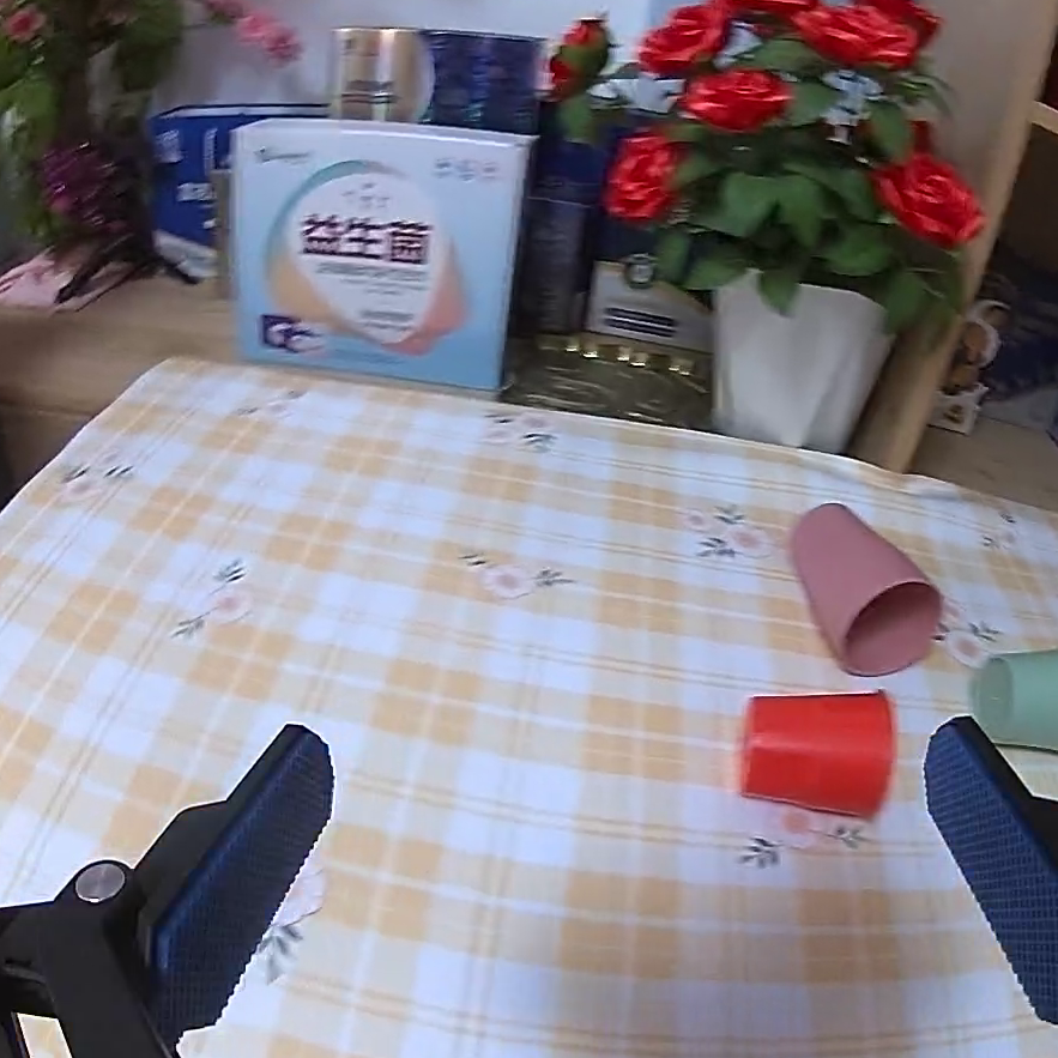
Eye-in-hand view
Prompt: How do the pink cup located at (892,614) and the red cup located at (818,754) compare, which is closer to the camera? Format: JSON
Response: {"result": "red cup"}

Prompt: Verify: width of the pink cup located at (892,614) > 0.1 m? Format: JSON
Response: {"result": false}

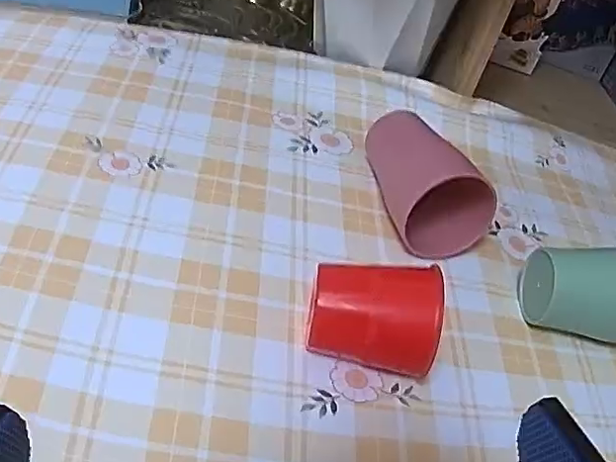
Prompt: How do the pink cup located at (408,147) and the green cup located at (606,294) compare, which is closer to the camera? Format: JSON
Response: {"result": "green cup"}

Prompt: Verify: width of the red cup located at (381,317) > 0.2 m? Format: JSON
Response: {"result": false}

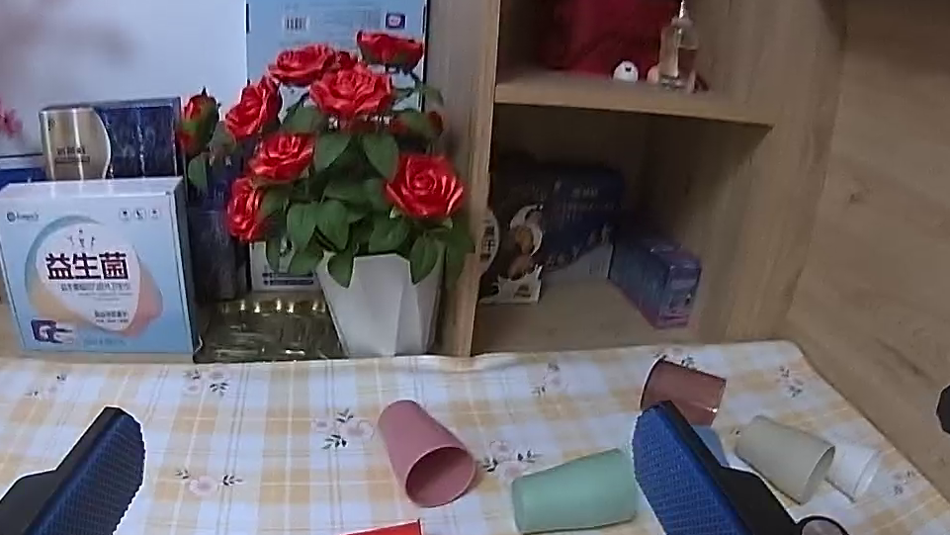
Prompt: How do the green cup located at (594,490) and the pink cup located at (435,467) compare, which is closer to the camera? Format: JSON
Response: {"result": "green cup"}

